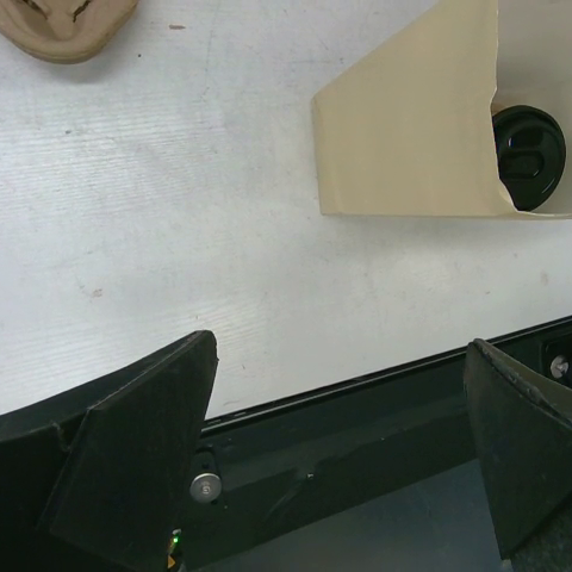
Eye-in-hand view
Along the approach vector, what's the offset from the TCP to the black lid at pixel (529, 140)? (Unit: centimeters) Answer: about 25.6 centimeters
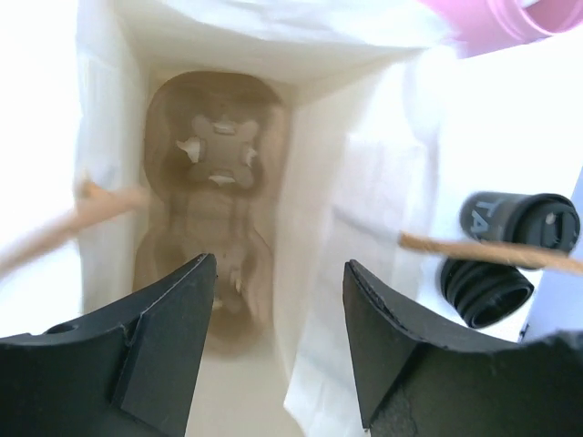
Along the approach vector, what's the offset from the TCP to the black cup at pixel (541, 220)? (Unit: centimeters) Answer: about 15.9 centimeters
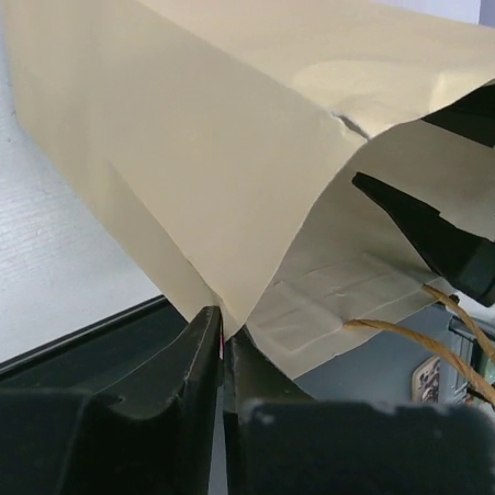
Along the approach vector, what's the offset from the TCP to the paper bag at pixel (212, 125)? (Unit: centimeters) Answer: about 3.0 centimeters
